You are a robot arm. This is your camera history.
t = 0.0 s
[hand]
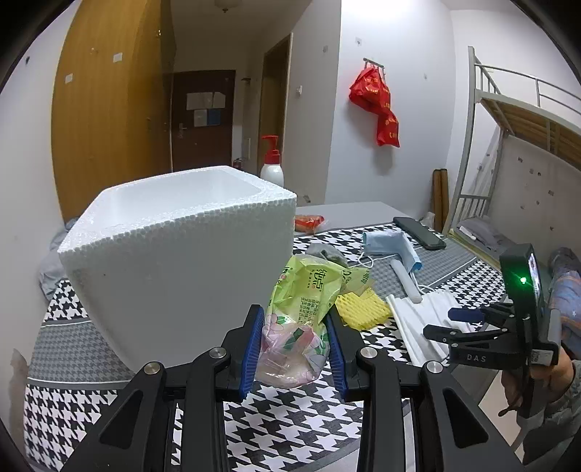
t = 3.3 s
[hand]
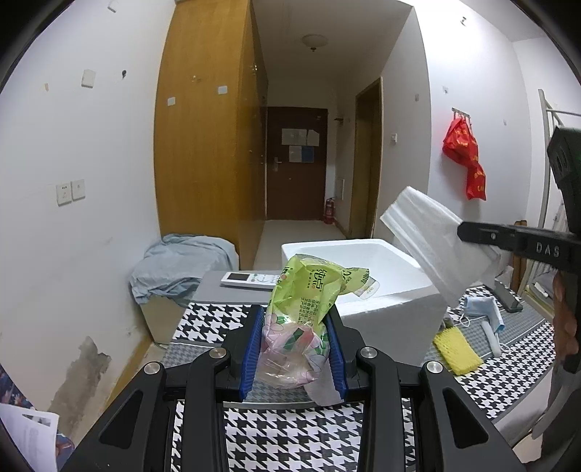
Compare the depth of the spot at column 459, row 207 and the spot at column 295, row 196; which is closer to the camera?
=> I'd say the spot at column 459, row 207.
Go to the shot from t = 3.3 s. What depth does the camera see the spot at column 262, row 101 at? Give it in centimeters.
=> The depth is 256.0 cm.
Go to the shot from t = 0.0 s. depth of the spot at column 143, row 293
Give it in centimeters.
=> Looks like 12.0 cm.
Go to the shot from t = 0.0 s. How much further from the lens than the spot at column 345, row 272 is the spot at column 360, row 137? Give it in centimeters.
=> The spot at column 360, row 137 is farther by 125.2 cm.
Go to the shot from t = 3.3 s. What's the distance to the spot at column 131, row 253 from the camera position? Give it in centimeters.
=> That's 104.1 cm.
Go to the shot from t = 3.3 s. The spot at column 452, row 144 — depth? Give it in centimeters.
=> Maybe 104.8 cm.
